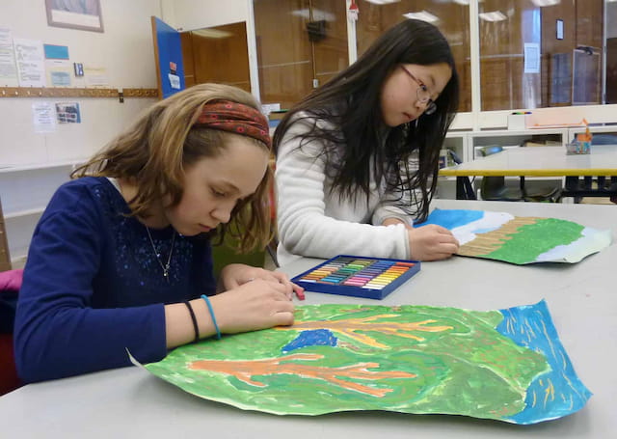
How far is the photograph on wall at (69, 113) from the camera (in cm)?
430.5
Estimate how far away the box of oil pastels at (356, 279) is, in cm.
90.6
